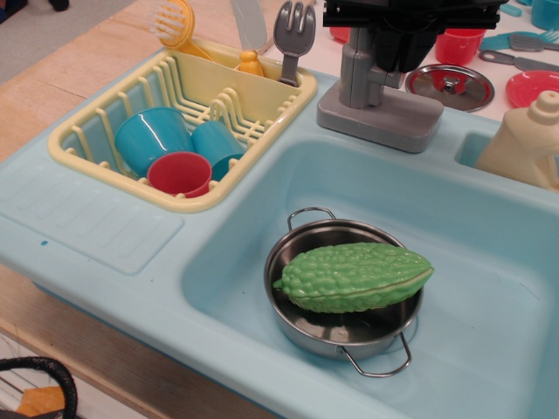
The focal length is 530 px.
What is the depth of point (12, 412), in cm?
26.1
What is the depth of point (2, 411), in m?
0.261
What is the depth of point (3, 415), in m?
0.260
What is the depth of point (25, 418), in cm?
25.9
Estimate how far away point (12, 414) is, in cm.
26.0
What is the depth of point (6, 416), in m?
0.259
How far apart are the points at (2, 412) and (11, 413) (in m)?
0.005
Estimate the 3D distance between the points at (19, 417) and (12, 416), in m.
0.004
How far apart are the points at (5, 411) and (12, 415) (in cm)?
0.4
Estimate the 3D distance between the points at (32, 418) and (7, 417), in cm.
1.3
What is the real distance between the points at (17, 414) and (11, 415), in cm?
0.2
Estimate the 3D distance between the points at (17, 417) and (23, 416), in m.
0.003
